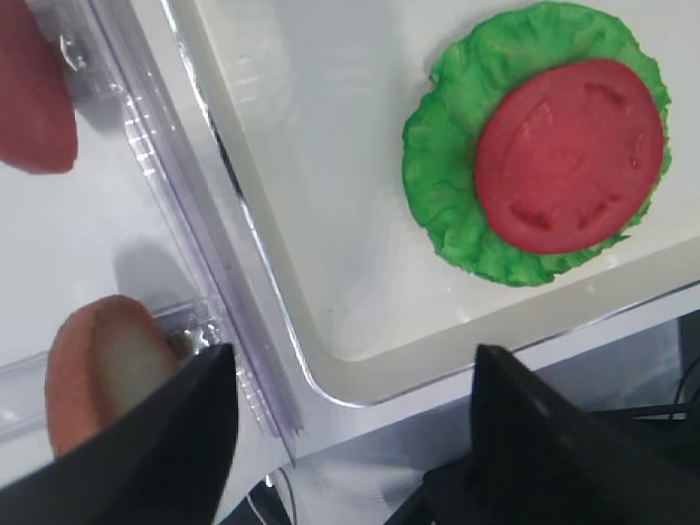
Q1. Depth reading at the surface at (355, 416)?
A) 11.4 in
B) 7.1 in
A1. A) 11.4 in

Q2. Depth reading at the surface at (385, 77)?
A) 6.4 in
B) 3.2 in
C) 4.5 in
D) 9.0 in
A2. D) 9.0 in

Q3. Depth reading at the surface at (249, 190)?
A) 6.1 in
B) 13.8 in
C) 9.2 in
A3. C) 9.2 in

